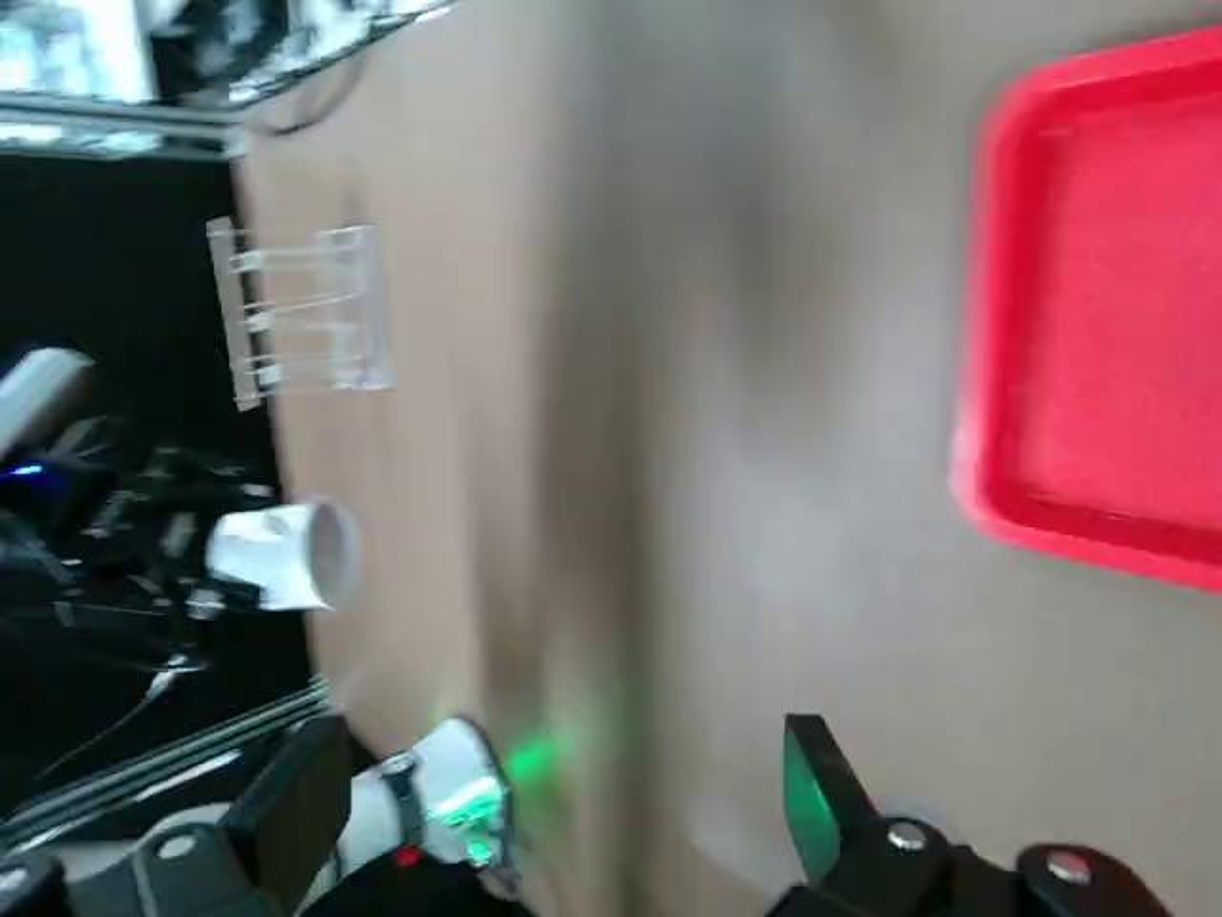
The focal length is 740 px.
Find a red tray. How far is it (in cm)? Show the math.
Pixel: (1089, 444)
Edge pixels: (1087, 56), (1087, 558)
Apparent size = 558 - 56 = 502 px
Actual size ~ 26.2 cm
Depth = focal length * actual size / apparent size = 740 * 26.2 / 502 = 38.6 cm
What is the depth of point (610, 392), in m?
0.723
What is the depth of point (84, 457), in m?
0.473
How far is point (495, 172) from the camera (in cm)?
78.7
